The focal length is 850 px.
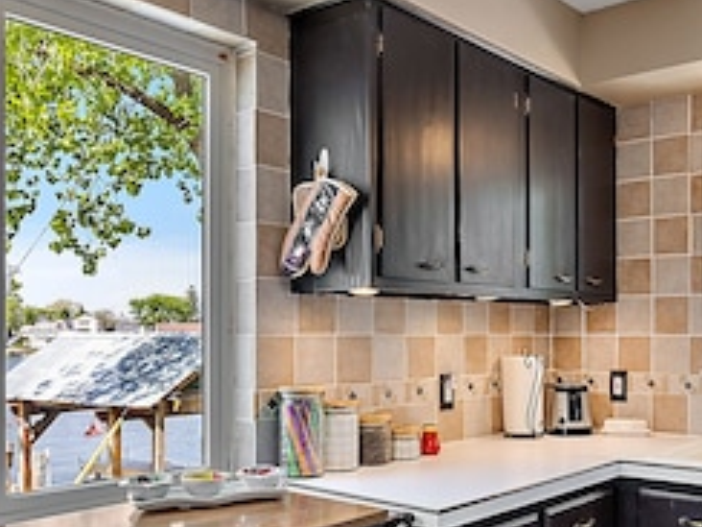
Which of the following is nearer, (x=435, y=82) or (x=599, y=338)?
(x=435, y=82)

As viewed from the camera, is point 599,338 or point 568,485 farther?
point 599,338

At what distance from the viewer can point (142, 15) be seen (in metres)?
2.40

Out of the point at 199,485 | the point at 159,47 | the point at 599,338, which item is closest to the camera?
the point at 199,485

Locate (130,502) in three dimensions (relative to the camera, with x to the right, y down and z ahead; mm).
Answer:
(-484, 548, 2008)

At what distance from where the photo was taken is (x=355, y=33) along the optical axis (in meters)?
2.46

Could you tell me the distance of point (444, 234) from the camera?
262 cm

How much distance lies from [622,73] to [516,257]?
2.61ft

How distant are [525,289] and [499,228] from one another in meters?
0.24

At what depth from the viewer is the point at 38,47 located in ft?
7.38

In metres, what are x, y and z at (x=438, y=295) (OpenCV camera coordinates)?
(0.28, 0.10, 2.60)

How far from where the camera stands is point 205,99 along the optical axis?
2574mm

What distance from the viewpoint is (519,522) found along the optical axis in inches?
85.8

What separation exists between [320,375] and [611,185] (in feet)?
4.89

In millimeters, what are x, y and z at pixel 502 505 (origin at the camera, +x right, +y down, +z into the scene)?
(390, 618, 2102)

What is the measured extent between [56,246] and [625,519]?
70.2 inches

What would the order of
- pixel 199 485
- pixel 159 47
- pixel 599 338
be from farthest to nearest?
pixel 599 338
pixel 159 47
pixel 199 485

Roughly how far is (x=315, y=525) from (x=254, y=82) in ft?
4.38

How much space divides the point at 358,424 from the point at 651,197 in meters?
1.58

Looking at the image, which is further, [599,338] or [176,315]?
[599,338]

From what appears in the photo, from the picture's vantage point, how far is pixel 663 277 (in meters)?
3.20

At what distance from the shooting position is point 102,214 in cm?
234

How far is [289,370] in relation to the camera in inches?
101
